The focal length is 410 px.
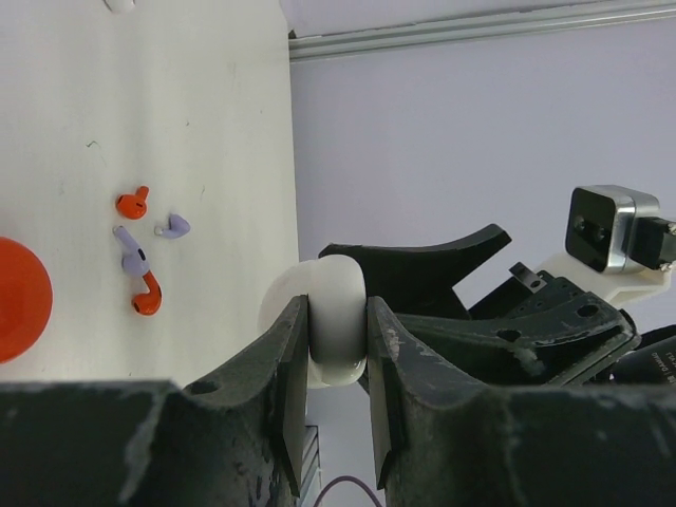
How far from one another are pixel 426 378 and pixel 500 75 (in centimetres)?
81.4

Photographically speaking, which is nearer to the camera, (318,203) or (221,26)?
(221,26)

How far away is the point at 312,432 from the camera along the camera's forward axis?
28.06 inches

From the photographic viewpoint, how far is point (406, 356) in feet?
0.30

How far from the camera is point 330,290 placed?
0.452ft

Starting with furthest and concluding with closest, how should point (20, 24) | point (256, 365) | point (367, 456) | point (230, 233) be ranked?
1. point (367, 456)
2. point (230, 233)
3. point (20, 24)
4. point (256, 365)

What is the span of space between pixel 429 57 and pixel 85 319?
75.5 centimetres

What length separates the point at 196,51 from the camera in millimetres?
367

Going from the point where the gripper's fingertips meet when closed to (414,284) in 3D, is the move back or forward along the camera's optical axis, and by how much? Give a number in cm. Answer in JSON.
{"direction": "forward", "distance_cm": 12.1}

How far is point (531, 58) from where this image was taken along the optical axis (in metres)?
0.75

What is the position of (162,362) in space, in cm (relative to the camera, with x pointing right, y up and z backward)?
(-12.6, -7.6, -28.3)

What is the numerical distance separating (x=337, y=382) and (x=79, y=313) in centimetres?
15.0

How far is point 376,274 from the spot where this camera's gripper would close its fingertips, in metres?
0.12

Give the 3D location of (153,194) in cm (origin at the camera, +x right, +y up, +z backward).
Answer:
(-13.3, 4.0, -28.5)

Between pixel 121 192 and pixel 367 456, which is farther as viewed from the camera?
pixel 367 456

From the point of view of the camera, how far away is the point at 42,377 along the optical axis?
7.32 inches

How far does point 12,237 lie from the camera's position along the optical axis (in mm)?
175

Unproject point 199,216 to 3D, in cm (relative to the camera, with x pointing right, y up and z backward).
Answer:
(-12.4, 3.1, -35.2)

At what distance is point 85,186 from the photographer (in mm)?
220

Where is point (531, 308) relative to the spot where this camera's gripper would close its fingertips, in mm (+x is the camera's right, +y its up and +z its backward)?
(97, -9, -59)

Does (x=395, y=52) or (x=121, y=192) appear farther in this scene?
(x=395, y=52)

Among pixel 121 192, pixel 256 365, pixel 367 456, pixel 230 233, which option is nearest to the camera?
pixel 256 365

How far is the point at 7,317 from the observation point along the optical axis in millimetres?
149

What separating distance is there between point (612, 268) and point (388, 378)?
0.18 meters

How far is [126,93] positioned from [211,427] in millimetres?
277

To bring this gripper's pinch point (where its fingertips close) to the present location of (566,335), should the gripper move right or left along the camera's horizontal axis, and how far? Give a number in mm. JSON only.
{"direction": "right", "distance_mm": 89}
